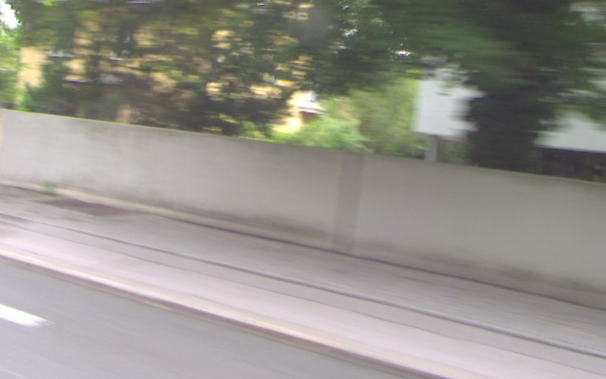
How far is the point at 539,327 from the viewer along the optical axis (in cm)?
757

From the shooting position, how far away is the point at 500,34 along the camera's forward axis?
9.21 m

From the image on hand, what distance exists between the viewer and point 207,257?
30.0 ft

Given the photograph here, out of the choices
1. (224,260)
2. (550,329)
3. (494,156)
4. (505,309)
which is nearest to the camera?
(550,329)

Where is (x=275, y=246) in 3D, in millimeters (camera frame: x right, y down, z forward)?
(-410, 784, 10386)

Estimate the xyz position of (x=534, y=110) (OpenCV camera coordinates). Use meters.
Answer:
(3.44, -1.15, 10.92)

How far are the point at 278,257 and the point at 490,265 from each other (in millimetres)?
2755

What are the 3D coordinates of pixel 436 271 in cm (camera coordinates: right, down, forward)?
(179, 105, 992)

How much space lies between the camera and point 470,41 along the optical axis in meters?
7.72

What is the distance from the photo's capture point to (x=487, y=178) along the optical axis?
9.61m

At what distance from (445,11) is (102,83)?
33.1ft

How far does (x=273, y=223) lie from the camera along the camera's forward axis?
11120mm

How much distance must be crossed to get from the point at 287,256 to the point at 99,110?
6.14 m

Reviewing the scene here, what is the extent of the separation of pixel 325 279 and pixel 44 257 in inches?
129

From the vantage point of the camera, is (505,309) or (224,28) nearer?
(505,309)

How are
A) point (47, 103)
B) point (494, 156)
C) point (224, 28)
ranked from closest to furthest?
point (494, 156)
point (47, 103)
point (224, 28)

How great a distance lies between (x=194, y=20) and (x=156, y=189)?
4485 millimetres

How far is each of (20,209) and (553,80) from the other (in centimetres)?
820

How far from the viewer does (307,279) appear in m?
8.39

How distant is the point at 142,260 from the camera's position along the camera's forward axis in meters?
8.69

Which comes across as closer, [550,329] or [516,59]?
[550,329]

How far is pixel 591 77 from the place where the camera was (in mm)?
10802

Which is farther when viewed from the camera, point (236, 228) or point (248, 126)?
point (248, 126)
